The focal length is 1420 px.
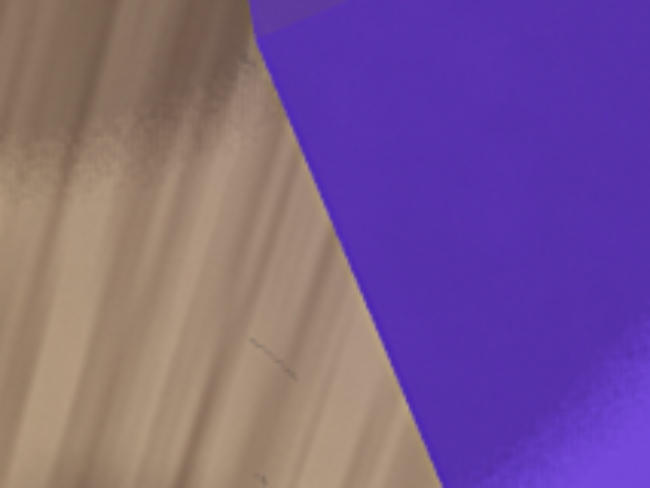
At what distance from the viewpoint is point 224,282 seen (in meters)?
0.131

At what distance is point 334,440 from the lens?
0.137m

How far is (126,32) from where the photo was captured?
124 millimetres

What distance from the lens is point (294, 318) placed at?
133 mm
